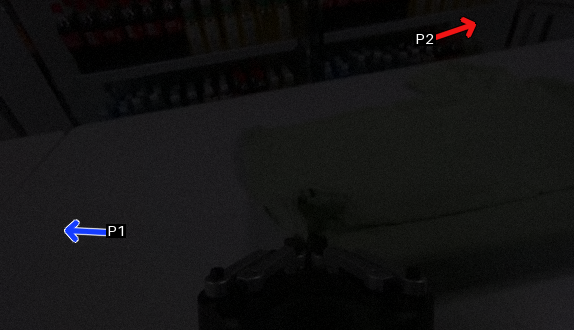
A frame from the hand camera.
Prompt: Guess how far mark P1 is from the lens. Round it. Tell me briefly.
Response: About 34 cm.

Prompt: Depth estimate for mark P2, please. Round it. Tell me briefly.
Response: Maybe 155 cm.

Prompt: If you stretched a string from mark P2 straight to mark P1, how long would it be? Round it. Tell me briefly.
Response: Estimated: 192 cm.

